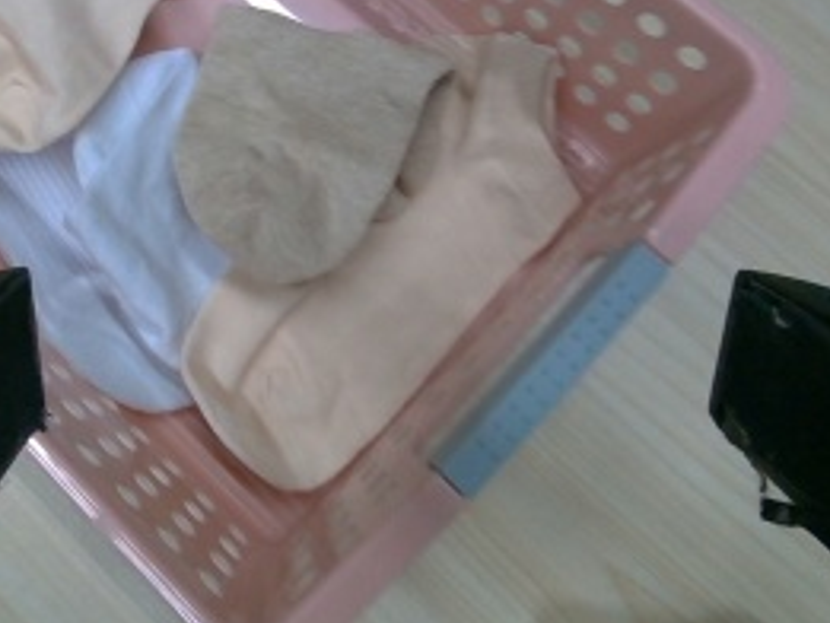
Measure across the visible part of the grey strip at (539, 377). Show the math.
Actual span ≈ 7.8 cm
Opposite edges: (448, 482), (651, 250)
Span in the image = √((651 - 448)² + (482 - 250)²) = 308 px
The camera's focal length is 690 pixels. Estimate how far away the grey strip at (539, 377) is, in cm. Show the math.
Distance from the camera = focal length · actual span / span in the image = 690 · 7.8 / 308 = 17.5 cm
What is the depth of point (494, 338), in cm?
22.0
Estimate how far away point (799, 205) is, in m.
0.265
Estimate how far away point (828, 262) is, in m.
0.261
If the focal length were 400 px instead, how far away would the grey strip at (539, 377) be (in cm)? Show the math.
Distance from the camera = focal length · actual span / span in the image = 400 · 7.8 / 308 = 10.1 cm
